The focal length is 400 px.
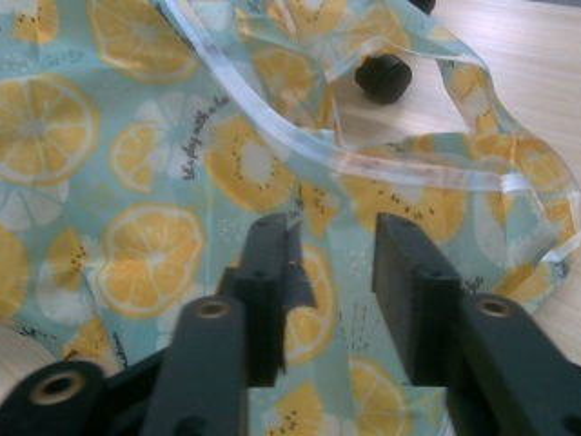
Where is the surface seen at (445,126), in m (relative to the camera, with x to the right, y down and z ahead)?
(0.119, -0.070, 0.301)

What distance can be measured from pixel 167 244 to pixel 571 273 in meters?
0.22

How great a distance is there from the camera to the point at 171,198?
0.662 ft

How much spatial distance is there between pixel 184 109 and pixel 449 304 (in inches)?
6.56

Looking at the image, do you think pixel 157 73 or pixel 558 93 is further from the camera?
pixel 558 93

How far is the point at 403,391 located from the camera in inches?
6.81

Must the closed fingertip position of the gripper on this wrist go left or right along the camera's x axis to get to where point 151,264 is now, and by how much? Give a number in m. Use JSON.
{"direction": "left", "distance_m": 0.079}

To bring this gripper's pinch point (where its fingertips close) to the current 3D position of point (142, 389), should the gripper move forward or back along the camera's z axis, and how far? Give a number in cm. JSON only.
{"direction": "back", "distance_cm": 4.8}

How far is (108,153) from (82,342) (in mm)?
93

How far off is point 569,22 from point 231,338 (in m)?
0.49

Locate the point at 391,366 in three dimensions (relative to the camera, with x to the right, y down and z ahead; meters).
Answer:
(0.045, 0.067, 0.177)

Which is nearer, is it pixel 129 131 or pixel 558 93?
pixel 129 131

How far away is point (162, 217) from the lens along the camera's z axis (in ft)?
0.66

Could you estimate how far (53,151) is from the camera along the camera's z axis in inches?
7.55

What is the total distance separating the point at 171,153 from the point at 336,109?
0.16 meters

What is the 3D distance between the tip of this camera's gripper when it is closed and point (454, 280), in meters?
0.04

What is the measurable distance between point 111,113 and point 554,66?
36.3 centimetres

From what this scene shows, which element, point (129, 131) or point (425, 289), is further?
point (129, 131)

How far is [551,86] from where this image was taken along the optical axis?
0.32 metres

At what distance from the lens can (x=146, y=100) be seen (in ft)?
0.65

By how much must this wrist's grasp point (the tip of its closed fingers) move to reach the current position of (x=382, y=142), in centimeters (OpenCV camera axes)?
(5.8, -6.3, 18.2)

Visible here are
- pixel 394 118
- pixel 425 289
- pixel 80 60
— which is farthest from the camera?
pixel 394 118

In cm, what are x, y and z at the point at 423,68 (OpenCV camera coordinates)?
(12.1, -13.5, 35.4)

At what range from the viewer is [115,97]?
0.644ft

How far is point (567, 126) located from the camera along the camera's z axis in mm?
292

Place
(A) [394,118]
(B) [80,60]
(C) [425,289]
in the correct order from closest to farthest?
(C) [425,289], (B) [80,60], (A) [394,118]

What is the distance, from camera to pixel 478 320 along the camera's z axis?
0.218 ft
